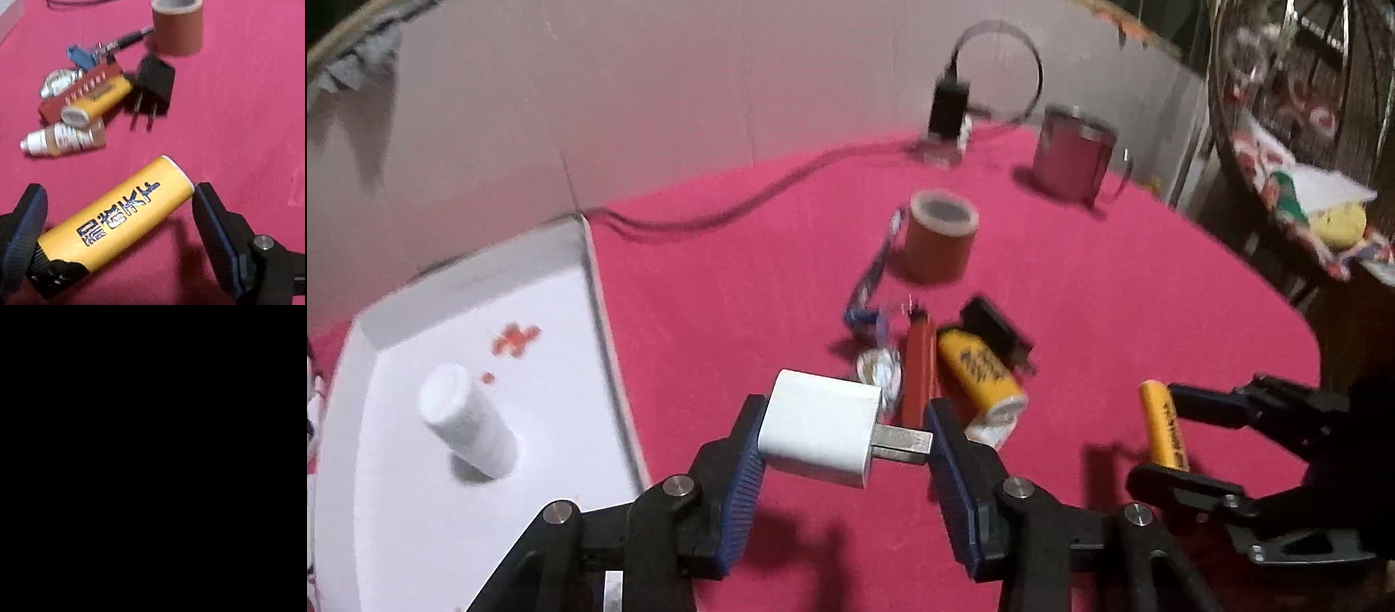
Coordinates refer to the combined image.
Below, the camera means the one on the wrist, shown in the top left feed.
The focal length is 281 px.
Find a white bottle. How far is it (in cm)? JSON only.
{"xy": [60, 140], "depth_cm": 18.6}
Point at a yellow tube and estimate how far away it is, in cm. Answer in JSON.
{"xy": [117, 217], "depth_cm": 10.4}
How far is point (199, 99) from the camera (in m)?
0.21
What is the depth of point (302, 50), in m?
0.24
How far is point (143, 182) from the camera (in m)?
0.11
